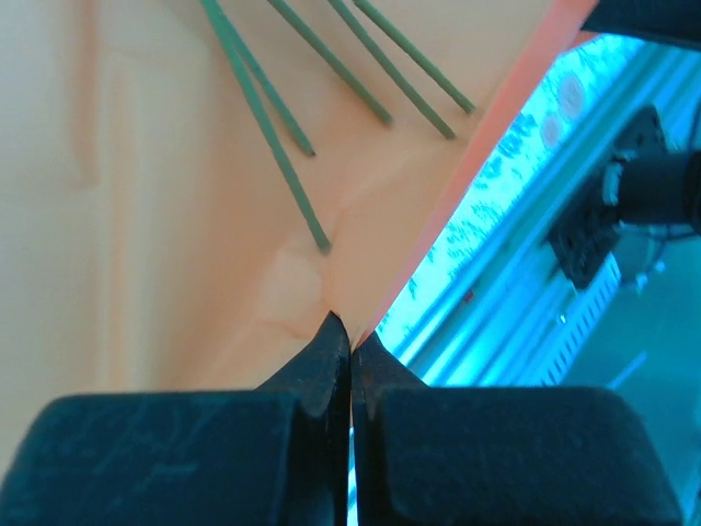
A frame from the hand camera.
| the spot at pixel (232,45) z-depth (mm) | 195 |
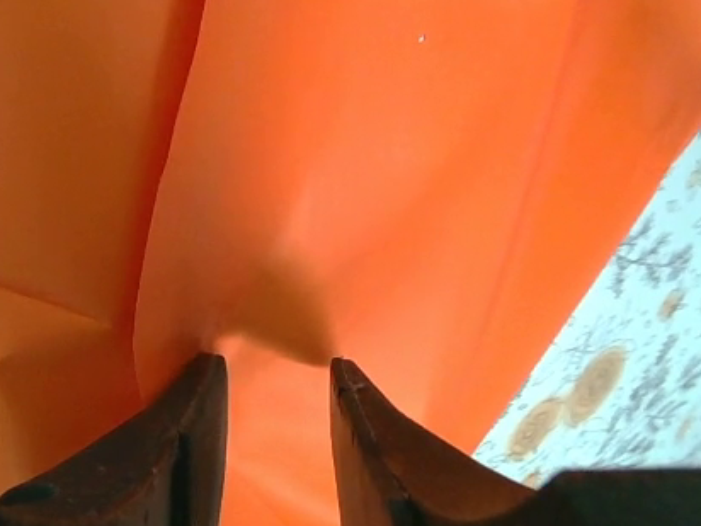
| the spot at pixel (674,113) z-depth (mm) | 221 |
